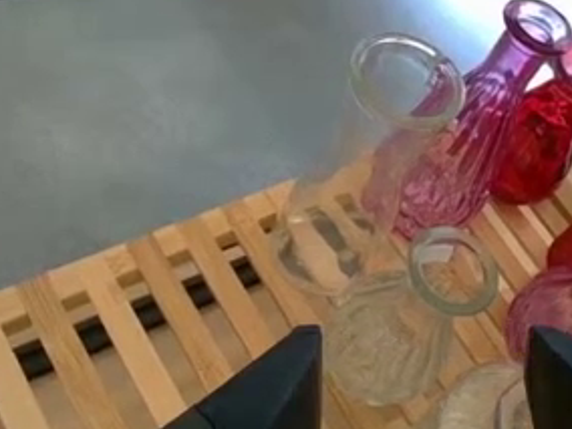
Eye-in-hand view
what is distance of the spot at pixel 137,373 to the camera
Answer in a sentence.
The spot at pixel 137,373 lies at roughly 0.31 m from the camera.
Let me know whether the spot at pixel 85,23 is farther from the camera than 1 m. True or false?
true
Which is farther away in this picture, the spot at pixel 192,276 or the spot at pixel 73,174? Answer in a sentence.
Of the spot at pixel 192,276 and the spot at pixel 73,174, the camera is farther from the spot at pixel 73,174.
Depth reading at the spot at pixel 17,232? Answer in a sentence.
The camera is separated from the spot at pixel 17,232 by 1.46 m.
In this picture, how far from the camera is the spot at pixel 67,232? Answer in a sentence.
The spot at pixel 67,232 sits 1.48 m from the camera.
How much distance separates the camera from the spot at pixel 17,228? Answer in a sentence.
The estimated depth of the spot at pixel 17,228 from the camera is 1.46 m.
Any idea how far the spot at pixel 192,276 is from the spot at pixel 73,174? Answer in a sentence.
The spot at pixel 192,276 and the spot at pixel 73,174 are 1.30 m apart.
